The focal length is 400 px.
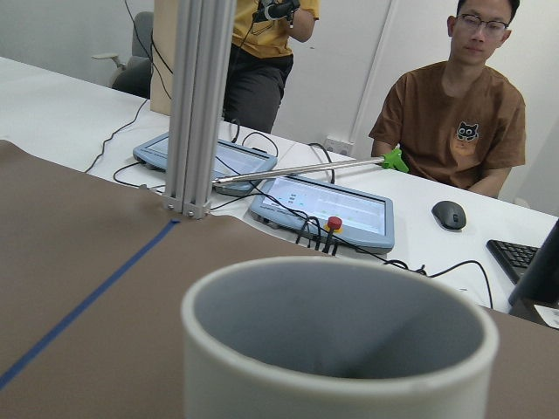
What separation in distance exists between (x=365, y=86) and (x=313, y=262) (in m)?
2.33

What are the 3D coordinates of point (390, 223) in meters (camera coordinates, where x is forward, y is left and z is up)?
(0.864, -0.236, -0.032)

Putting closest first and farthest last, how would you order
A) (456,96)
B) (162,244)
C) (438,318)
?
1. (438,318)
2. (162,244)
3. (456,96)

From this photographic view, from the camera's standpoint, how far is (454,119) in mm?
1415

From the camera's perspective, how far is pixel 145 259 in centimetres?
51.2

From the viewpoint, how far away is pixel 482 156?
1415 mm

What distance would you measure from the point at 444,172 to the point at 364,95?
3.400ft

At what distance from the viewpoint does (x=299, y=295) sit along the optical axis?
15.9 cm

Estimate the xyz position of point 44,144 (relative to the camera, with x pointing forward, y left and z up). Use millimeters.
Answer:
(947, 556, 150)

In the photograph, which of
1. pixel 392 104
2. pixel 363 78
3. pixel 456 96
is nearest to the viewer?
pixel 456 96

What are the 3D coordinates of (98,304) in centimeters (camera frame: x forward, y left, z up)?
(43.7, 19.8, -10.4)

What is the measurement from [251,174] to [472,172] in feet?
3.07

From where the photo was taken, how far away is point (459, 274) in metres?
0.81

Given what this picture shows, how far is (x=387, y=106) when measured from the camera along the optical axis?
60.27 inches

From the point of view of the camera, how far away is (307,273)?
0.510ft

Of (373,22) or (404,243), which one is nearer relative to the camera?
(404,243)

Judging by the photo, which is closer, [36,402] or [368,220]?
[36,402]

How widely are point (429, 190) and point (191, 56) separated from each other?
2.763ft

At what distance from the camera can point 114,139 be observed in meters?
1.04

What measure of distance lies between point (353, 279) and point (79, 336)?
0.35 meters

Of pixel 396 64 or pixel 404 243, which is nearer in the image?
pixel 404 243

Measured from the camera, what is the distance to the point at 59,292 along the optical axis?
1.444ft

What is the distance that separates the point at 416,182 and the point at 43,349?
3.376ft
